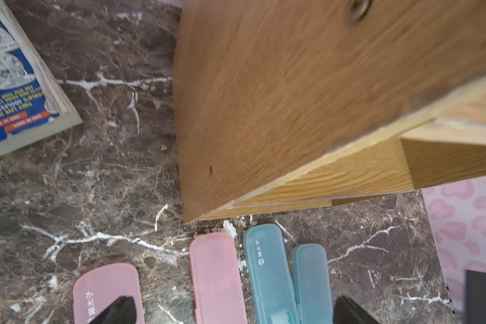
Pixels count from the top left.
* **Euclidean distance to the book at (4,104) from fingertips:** 36.2 cm
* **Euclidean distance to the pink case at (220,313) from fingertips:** 25.9 cm
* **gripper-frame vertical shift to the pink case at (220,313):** down 21.6 cm
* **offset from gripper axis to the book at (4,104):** left 28.4 cm, then up 5.7 cm
